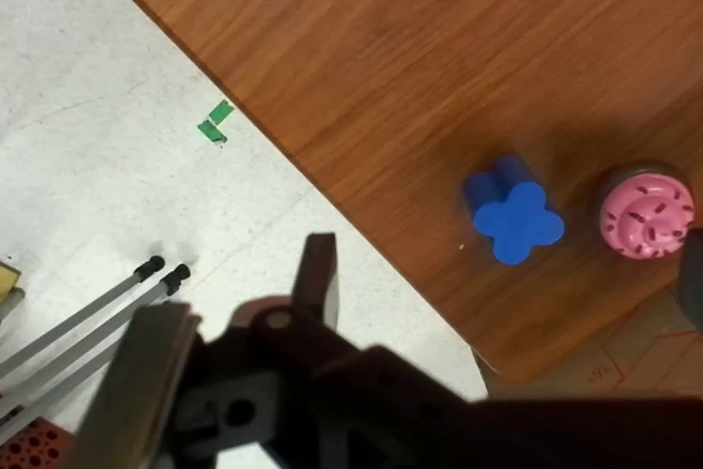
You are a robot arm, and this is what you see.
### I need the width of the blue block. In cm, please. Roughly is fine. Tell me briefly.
Just about 4 centimetres.

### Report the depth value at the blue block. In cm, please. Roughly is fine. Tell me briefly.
I'd estimate 29 centimetres.

